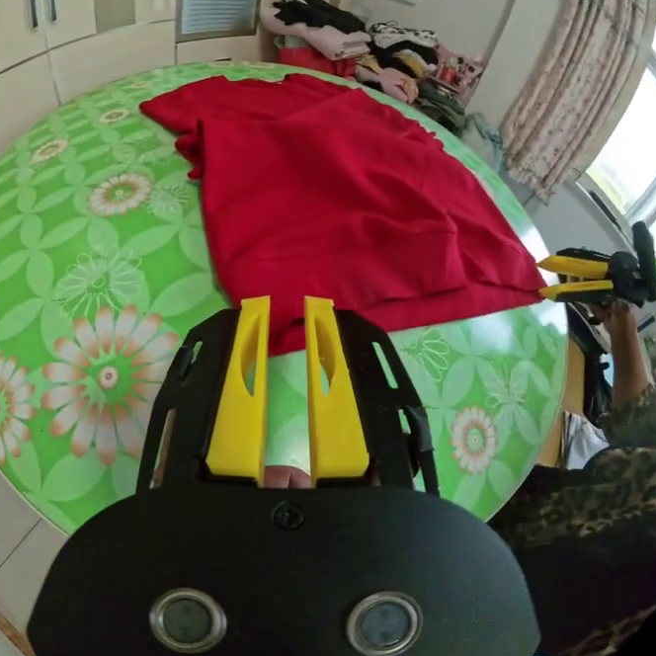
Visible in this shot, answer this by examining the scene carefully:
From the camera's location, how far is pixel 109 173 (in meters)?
0.265

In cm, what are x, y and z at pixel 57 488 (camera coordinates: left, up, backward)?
(20.0, -13.4, -12.6)

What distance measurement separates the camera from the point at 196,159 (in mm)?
311

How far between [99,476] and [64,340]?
0.410 ft

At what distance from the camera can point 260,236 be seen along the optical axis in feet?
0.904

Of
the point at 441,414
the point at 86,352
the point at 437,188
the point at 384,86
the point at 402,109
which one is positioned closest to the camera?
the point at 86,352

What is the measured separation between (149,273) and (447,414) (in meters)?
0.330

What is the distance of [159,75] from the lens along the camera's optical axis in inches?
18.01

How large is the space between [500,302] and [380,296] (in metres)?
0.215

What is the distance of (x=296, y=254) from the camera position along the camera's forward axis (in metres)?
0.280

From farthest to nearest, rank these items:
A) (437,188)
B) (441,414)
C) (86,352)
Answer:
(437,188) → (441,414) → (86,352)

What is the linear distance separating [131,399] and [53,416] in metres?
0.076

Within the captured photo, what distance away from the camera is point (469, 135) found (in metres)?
1.509

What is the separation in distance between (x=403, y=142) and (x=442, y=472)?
51.8 cm

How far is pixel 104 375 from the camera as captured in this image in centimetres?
17.8

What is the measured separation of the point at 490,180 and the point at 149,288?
809mm

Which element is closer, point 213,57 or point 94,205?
point 94,205

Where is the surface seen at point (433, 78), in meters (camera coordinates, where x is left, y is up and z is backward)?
(-0.874, 1.766, -1.458)

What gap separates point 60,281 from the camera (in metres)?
0.190

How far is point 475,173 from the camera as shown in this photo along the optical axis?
1.967ft

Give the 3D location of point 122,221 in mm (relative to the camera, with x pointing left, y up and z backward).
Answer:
(231, 119, -242)

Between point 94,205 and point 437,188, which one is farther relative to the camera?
point 437,188

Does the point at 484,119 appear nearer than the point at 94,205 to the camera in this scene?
No
